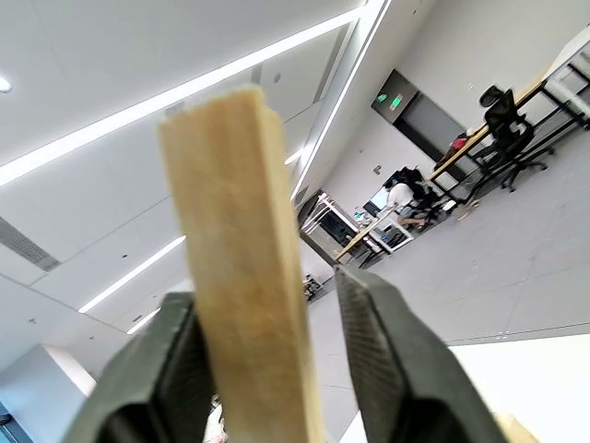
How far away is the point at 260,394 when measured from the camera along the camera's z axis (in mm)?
76

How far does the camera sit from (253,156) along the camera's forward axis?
0.07 metres

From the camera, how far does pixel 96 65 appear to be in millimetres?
1537

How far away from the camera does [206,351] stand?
0.07m

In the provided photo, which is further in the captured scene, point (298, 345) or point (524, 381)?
point (524, 381)

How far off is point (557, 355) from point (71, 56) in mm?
2162

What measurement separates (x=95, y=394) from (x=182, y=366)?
0.054 ft

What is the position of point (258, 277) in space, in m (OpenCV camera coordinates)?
(-0.008, 0.008, 0.069)

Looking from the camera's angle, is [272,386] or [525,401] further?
[525,401]

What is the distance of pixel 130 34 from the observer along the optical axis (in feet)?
5.06

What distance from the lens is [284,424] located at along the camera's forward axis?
0.258 feet

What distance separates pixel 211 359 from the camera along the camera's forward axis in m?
0.07

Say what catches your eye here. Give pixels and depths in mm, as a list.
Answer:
- square-cut bar (241,240): 73 mm

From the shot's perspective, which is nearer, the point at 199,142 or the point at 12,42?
the point at 199,142

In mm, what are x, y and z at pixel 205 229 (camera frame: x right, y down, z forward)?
(-20, -4, 67)

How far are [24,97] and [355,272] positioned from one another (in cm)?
205.6

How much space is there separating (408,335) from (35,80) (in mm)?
2050

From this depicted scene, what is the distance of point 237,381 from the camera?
75 millimetres
